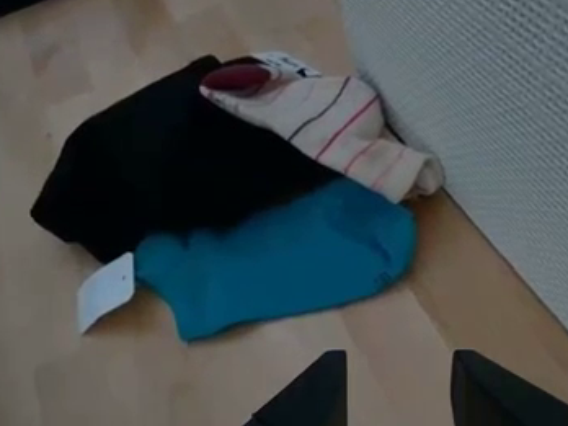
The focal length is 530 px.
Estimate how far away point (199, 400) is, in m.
0.291
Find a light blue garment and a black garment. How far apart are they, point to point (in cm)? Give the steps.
Light blue garment: at (320, 250), depth ~ 31.9 cm
Black garment: at (168, 167), depth ~ 32.3 cm
Offset across the image ~ 10.6 cm
Depth offset = 32.3 - 31.9 = 0.4 cm
Total distance = sqrt(offset across the image**2 + depth offset**2) = sqrt(10.6**2 + 0.4**2) = 10.6 cm
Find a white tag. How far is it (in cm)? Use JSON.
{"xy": [106, 291], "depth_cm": 32.2}
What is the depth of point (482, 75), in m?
0.224
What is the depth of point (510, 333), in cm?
28.8
